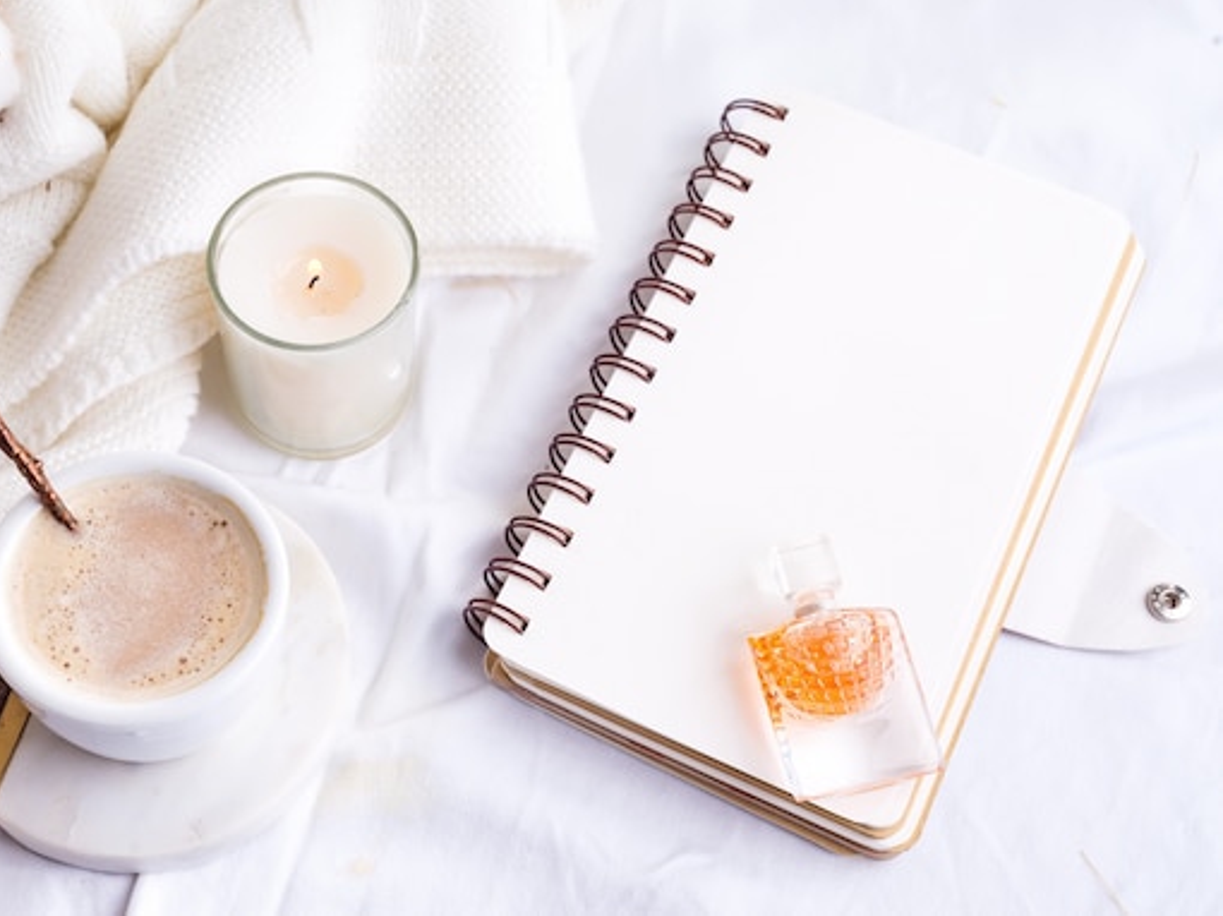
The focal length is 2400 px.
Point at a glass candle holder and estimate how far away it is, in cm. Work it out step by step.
Position in the image: (317, 310)
Edges: (305, 173), (329, 456)
Span in pixels = sqrt((329 - 305)^2 + (456 - 173)^2) = 284 px
True span ≈ 8.7 cm
Depth = focal length * true span / span in pixels = 2400 * 8.7 / 284 = 73.5 cm
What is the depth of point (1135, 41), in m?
0.837
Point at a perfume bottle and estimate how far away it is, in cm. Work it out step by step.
Position in the image: (840, 687)
Edges: (792, 547), (874, 785)
Span in pixels = sqrt((874 - 792)^2 + (785 - 547)^2) = 252 px
True span ≈ 7.3 cm
Depth = focal length * true span / span in pixels = 2400 * 7.3 / 252 = 69.5 cm
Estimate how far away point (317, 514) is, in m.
0.745
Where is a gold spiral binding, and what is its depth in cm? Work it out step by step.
Position in the image: (622, 358)
Edges: (478, 636), (756, 99)
Span in pixels = sqrt((756 - 478)^2 + (636 - 99)^2) = 605 px
True span ≈ 19.3 cm
Depth = focal length * true span / span in pixels = 2400 * 19.3 / 605 = 76.6 cm
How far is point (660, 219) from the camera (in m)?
0.799
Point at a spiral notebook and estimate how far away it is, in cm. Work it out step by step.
Position in the image: (804, 428)
Edges: (610, 737), (991, 169)
Span in pixels = sqrt((991 - 610)^2 + (737 - 169)^2) = 684 px
True span ≈ 21.2 cm
Depth = focal length * true span / span in pixels = 2400 * 21.2 / 684 = 74.4 cm
